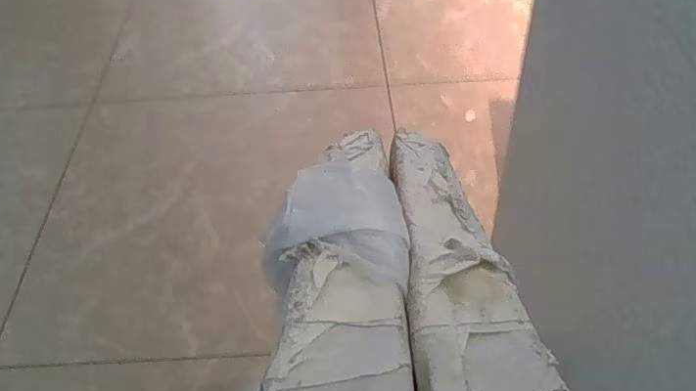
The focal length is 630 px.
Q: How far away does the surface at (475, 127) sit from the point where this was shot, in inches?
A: 47.4 in
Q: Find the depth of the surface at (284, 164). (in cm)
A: 114.4 cm
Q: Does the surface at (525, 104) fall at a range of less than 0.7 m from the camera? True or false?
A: true
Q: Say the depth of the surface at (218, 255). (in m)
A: 0.996 m
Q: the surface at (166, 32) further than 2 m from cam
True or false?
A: false
